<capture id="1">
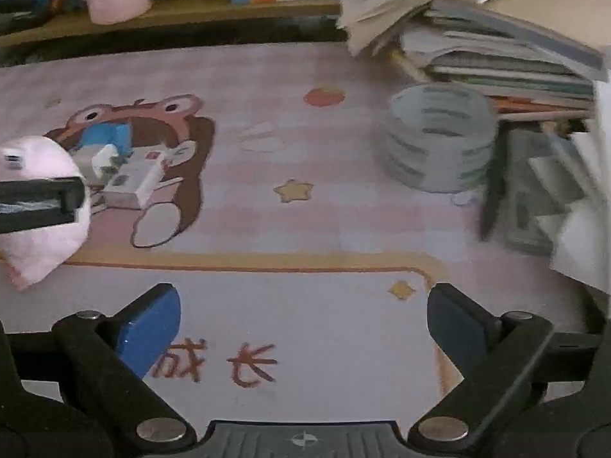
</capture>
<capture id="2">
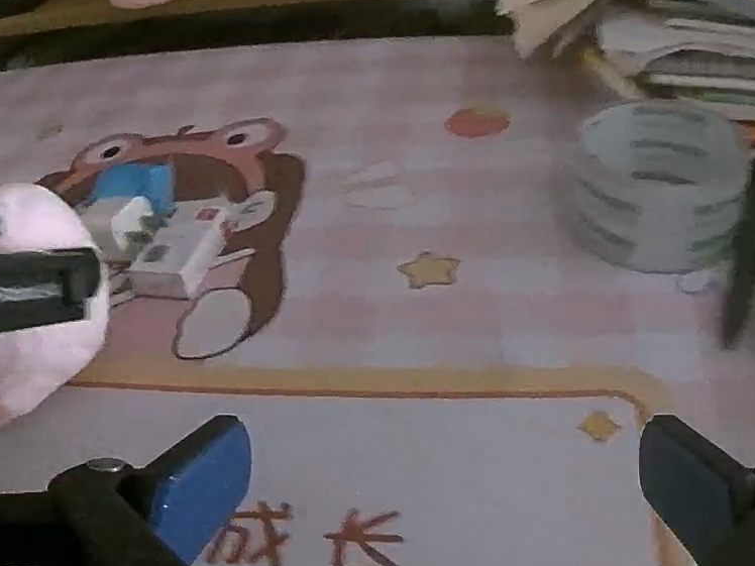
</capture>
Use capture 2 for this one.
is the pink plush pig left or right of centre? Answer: left
